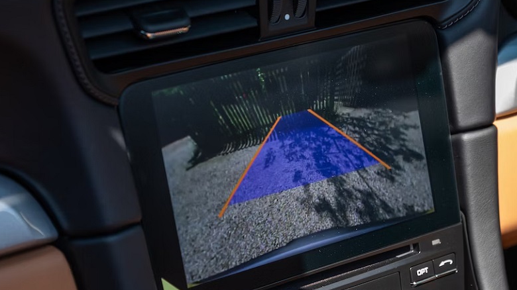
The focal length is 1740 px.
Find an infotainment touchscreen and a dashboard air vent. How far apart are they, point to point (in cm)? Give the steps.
Infotainment touchscreen: pixel (291, 157), depth ≈ 104.7 cm
Dashboard air vent: pixel (168, 19), depth ≈ 96.1 cm
Difference across the image ≈ 9.9 cm
Depth difference = 104.7 − 96.1 = 8.6 cm
Straight-line distance = √(difference across the image² + depth difference²) = √(9.9² + 8.6²) = 13.1 cm
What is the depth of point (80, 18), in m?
0.948
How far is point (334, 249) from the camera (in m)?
1.073
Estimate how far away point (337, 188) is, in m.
1.069
